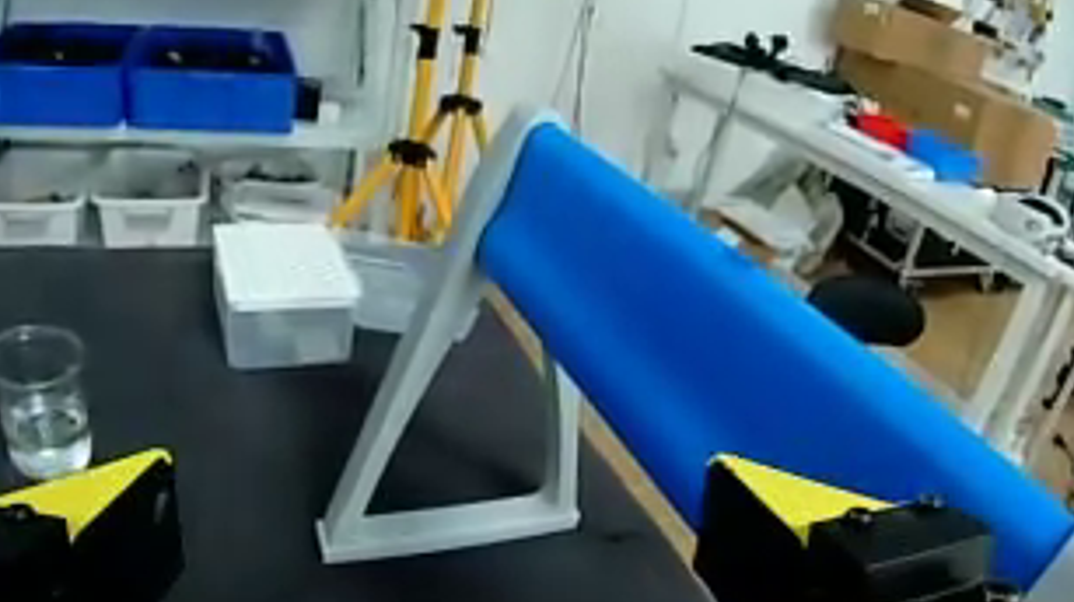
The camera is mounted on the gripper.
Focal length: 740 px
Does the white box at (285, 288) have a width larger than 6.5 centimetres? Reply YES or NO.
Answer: YES.
